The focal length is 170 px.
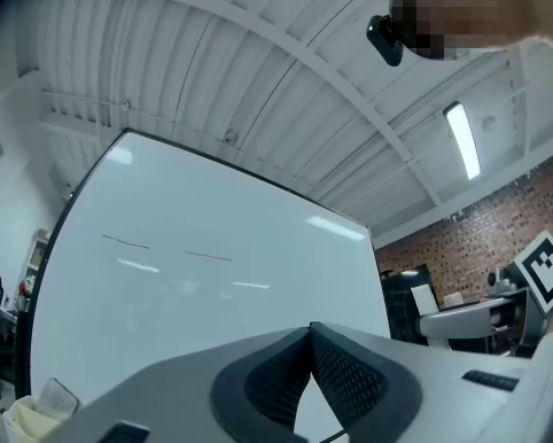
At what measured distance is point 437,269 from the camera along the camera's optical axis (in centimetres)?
145.9

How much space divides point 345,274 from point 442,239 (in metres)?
2.03

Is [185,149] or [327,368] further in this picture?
[185,149]

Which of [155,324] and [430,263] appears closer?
[155,324]

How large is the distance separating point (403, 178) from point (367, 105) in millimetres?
942

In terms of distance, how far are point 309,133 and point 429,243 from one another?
191.1 centimetres

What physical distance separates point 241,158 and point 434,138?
1.77 metres

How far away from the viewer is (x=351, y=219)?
70.2cm

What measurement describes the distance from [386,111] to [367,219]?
139.8 cm

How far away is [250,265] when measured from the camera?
0.38 metres

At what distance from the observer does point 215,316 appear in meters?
0.29

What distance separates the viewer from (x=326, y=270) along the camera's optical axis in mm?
484

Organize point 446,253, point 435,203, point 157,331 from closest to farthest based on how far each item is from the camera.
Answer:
point 157,331 < point 446,253 < point 435,203

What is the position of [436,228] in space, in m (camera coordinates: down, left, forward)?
(0.034, -1.968, 1.609)

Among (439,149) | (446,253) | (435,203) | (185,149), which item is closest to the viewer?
(185,149)

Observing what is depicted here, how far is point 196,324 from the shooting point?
0.27m

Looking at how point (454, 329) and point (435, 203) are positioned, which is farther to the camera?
point (435, 203)

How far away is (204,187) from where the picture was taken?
41.6cm

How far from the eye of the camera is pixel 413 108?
994 mm

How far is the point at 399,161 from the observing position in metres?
1.41

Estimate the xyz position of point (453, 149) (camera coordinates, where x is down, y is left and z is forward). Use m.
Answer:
(-0.796, -1.701, 1.149)

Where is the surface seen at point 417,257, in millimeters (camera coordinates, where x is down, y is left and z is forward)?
(416, -1746, 1699)

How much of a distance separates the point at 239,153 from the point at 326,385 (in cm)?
162.7
